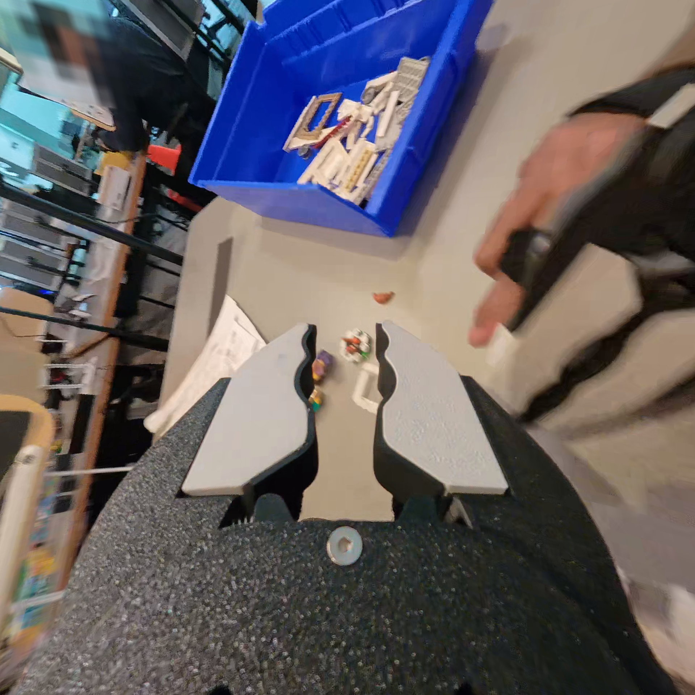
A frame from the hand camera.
Question: Report the depth value at the spot at pixel 371,403. (Unit: cm) No need to be exact.
Answer: Somewhere near 26cm.

Question: Report the depth value at the spot at pixel 353,461. (Unit: cm) No need to be exact.
Answer: Somewhere near 26cm.

Question: Report the depth value at the spot at pixel 460,260. (Unit: cm) No need to be exact.
Answer: Somewhere near 24cm.

